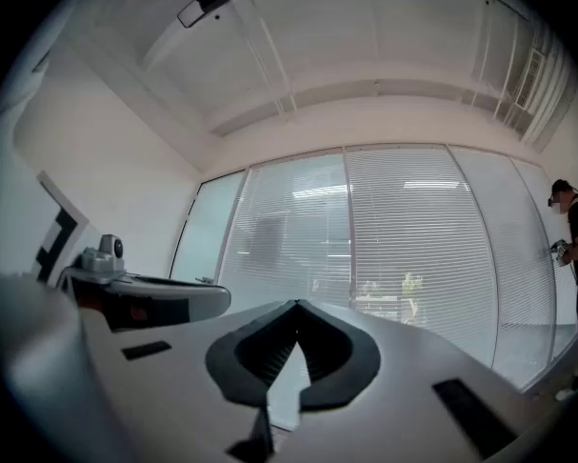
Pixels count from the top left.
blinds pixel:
[390, 238]
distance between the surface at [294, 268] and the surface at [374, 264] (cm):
55.4
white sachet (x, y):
can't see any white sachet
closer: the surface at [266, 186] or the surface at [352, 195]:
surface at [352, 195]
